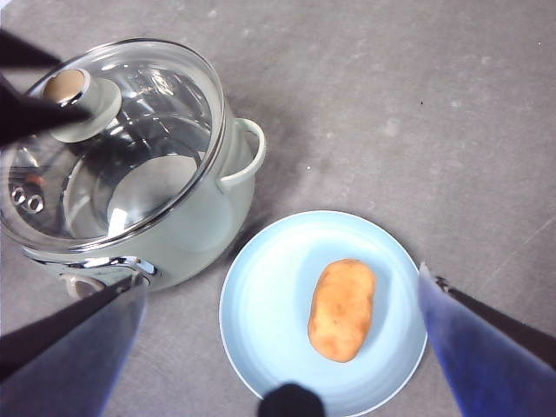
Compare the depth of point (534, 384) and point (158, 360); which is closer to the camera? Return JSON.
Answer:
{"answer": "point (534, 384)"}
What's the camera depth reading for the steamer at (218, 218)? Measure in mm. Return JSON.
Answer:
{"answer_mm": 377}
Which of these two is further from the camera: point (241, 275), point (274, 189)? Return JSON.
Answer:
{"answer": "point (274, 189)"}
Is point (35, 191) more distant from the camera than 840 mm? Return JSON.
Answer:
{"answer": false}
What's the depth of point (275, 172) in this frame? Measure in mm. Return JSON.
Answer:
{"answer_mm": 486}
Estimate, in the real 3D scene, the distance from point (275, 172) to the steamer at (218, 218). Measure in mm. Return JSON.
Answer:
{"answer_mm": 133}
